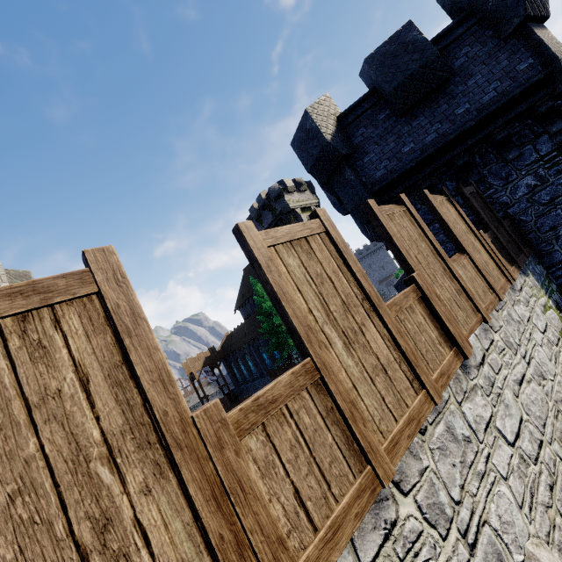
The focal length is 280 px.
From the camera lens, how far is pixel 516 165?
285 inches

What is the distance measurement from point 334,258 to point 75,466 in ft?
7.86

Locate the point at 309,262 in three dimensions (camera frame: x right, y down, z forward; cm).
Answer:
(27, -17, 261)

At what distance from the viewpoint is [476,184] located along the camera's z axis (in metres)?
7.55

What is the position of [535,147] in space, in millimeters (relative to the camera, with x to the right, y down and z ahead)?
(6407, -3375, 7082)

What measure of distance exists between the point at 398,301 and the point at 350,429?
60.1 inches

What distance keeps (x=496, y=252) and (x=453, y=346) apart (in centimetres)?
324

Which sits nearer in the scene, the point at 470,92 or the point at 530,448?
the point at 530,448

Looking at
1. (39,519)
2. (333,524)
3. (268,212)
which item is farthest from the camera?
(268,212)

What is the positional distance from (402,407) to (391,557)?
0.97 meters

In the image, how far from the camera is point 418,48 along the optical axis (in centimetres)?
709

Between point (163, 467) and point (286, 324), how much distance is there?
118cm

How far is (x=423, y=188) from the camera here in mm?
7711

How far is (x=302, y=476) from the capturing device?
5.64 feet

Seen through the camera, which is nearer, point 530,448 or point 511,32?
point 530,448

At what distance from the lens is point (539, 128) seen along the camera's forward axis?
704 cm

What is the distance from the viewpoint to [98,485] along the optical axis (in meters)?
1.25

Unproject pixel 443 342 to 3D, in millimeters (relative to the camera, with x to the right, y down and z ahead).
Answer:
(1829, 689, 3172)

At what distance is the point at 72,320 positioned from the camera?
1.47 m

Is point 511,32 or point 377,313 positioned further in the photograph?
point 511,32

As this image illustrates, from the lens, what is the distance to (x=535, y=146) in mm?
7082

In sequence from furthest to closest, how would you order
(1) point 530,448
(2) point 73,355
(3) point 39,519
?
(1) point 530,448 > (2) point 73,355 > (3) point 39,519

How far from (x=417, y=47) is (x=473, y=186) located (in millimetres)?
3814
